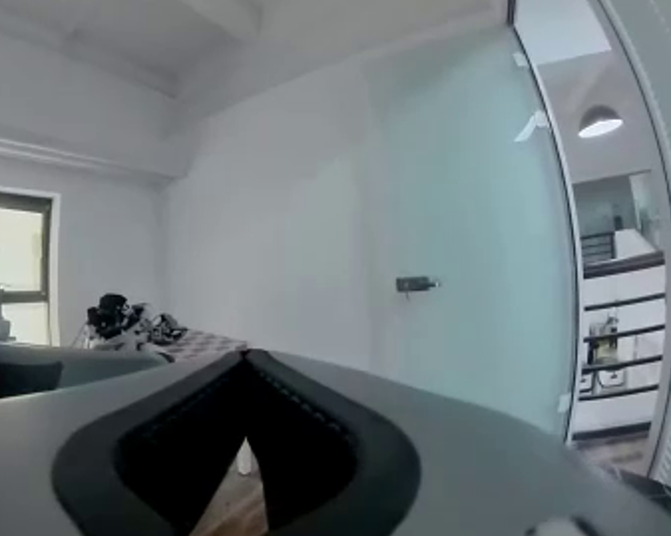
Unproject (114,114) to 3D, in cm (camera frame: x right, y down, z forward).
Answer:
(-196.0, -135.1, 198.4)

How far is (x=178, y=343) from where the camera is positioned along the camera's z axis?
55.16 inches

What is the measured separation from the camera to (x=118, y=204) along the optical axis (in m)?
2.224

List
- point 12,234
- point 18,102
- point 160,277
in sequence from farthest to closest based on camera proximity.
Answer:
point 160,277 > point 12,234 > point 18,102

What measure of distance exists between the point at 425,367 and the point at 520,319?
542mm

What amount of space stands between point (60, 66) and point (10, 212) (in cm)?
135.9

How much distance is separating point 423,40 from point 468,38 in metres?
0.271

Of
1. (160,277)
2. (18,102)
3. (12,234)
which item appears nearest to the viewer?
(18,102)

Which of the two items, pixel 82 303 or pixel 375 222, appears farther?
pixel 82 303

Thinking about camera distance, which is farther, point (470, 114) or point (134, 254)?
point (134, 254)

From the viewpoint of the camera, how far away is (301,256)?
197.8cm

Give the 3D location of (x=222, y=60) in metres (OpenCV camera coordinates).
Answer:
(-0.982, -1.922, 2.226)

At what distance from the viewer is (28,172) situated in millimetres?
1490

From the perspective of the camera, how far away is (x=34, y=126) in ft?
4.497

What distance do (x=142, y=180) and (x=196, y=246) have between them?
0.921 meters

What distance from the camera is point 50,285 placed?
5.989 ft

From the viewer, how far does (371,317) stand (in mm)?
1801

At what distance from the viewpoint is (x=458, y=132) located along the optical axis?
1520 mm

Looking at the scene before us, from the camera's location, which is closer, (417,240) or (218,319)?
(417,240)

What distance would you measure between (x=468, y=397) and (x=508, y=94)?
1.570 m

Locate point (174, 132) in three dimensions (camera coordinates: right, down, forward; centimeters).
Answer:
(-157.1, -132.9, 247.8)

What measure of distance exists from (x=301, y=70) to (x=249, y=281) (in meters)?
1.623

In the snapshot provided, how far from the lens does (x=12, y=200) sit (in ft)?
4.927
